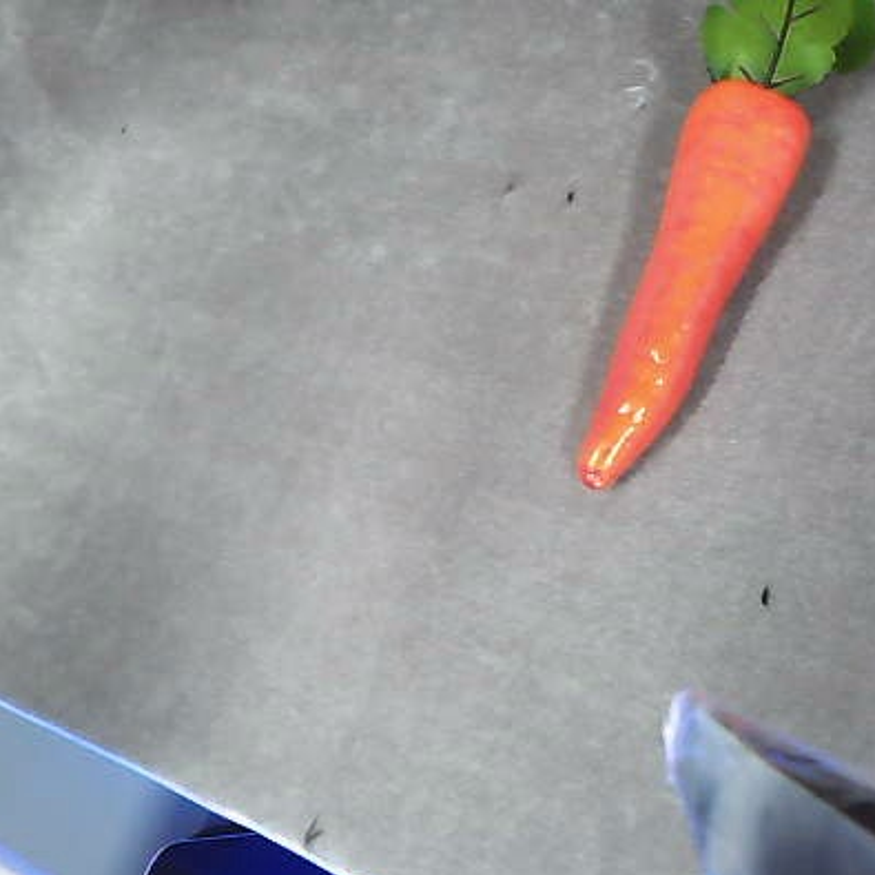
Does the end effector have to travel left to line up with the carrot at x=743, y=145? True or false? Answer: false
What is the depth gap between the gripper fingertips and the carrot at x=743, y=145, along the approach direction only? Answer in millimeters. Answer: 225
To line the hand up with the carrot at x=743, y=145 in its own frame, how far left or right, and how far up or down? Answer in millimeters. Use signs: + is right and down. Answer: (130, -71)
